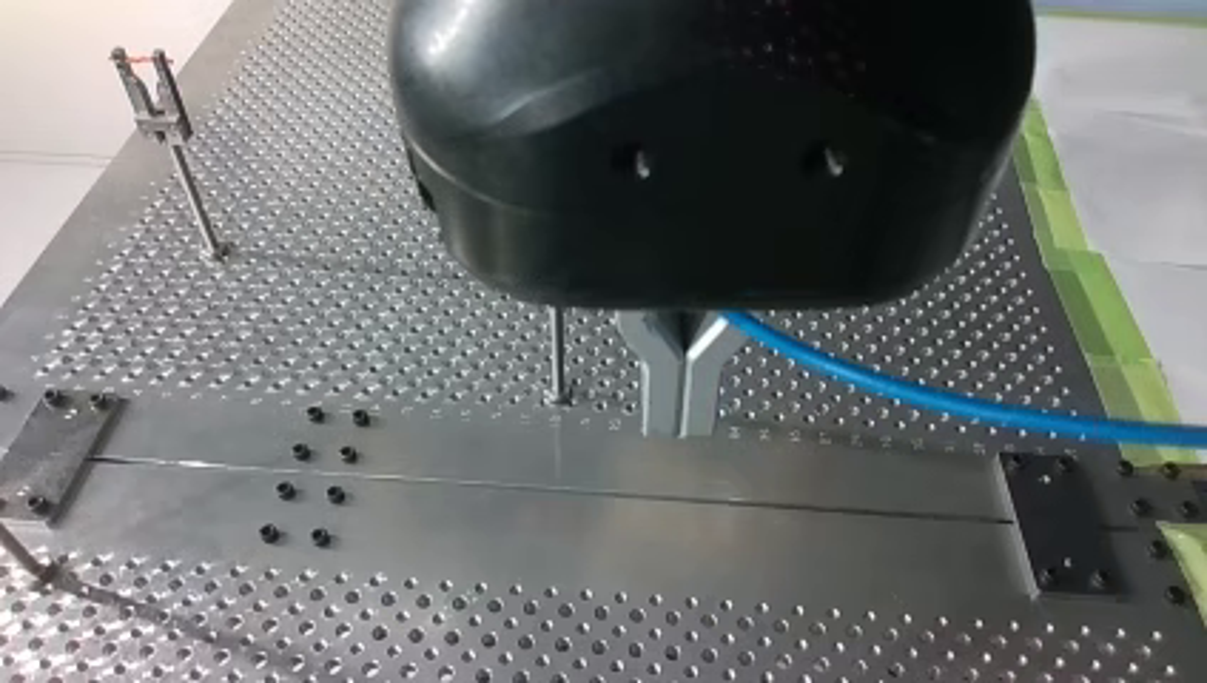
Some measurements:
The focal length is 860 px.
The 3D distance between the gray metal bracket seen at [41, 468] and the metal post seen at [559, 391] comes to 325 millimetres.
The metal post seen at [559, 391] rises 44 millimetres from the table.
